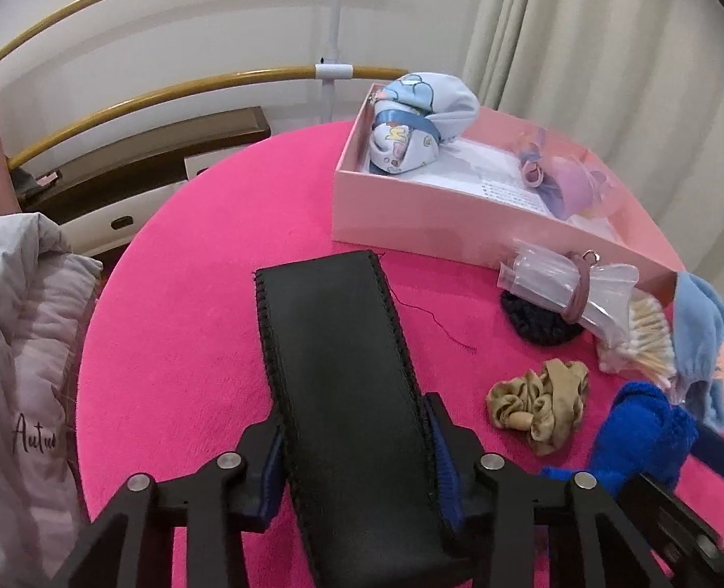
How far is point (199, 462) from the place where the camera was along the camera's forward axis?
109 mm

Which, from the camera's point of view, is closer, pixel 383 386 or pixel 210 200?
pixel 383 386

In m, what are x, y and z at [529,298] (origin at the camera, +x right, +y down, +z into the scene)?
(0.091, 0.002, 0.161)

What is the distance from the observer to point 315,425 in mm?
101

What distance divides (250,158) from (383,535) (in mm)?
290

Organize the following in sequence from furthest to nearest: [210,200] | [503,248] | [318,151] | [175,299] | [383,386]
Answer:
[318,151] > [210,200] > [503,248] > [175,299] > [383,386]

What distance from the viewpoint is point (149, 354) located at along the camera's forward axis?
5.35 inches

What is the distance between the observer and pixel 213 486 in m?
0.063

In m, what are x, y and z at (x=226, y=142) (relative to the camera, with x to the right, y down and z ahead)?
(-0.463, -0.533, 0.971)

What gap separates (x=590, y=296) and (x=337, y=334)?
13.1cm

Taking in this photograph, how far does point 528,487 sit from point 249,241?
0.189m

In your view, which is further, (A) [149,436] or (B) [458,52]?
(B) [458,52]

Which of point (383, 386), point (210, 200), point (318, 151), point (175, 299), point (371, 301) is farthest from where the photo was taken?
point (318, 151)

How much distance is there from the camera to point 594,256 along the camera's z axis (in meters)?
0.180

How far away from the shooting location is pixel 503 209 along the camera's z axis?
170 mm

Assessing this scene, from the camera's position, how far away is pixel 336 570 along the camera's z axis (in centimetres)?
7.1

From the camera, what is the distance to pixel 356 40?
1118 mm

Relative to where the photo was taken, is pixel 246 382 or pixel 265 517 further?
pixel 246 382

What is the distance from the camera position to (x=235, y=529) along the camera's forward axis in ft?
0.185

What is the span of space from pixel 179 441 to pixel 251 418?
35 millimetres

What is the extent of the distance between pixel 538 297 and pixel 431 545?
132 mm

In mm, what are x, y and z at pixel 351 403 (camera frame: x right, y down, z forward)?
(-4, 37, 106)

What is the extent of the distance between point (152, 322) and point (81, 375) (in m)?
0.054
